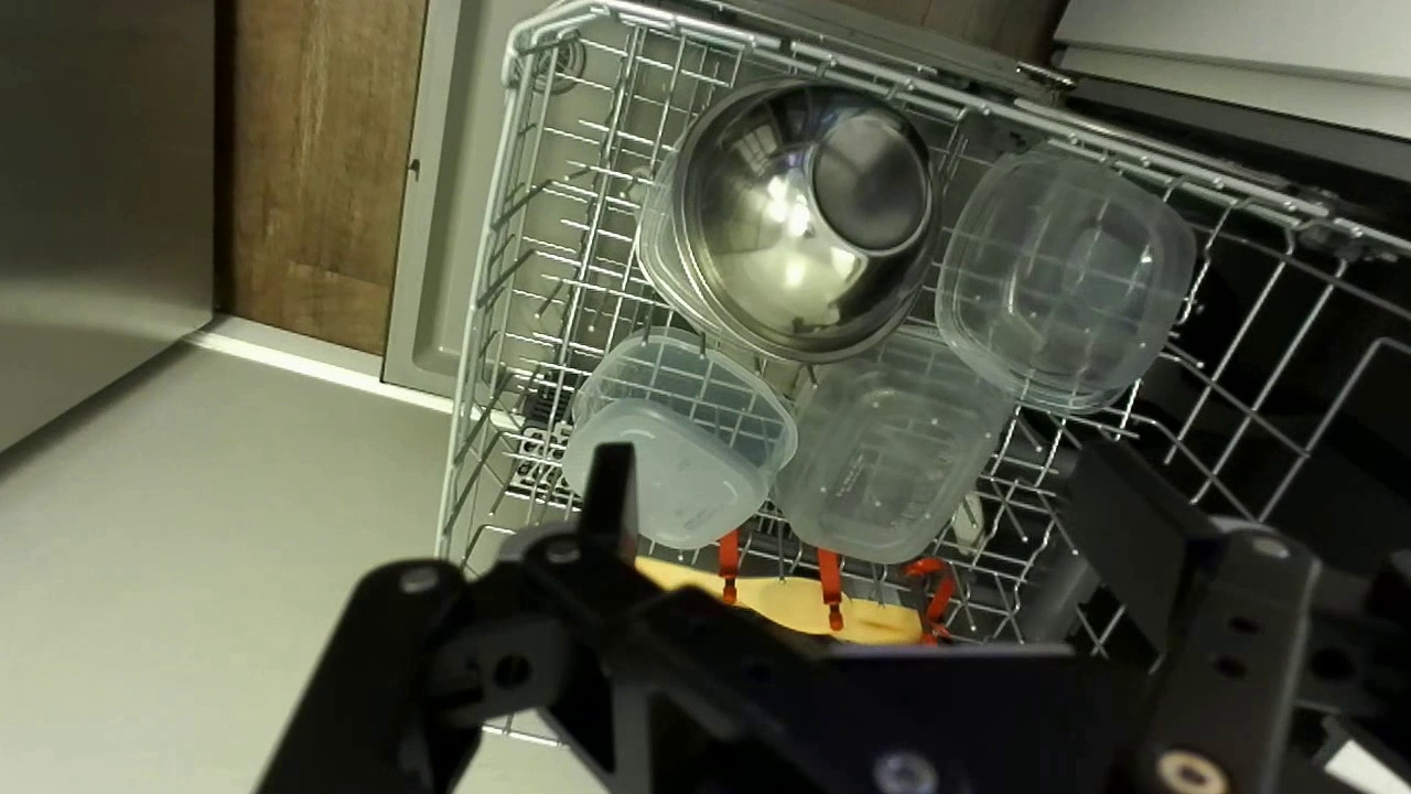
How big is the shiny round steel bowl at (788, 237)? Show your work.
Physical size ≈ 18.1 cm
Edge pixels: (657, 176), (926, 255)
Apparent size = sqrt((926 - 657)^2 + (255 - 176)^2) = 280 px
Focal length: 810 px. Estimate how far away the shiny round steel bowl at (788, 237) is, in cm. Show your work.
Depth = focal length * physical size / apparent size = 810 * 18.1 / 280 = 52.4 cm
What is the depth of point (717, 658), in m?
0.087
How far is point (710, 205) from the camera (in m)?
0.509
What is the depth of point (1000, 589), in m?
0.722
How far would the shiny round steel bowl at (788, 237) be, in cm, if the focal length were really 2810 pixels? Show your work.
Depth = focal length * physical size / apparent size = 2810 * 18.1 / 280 = 181.6 cm
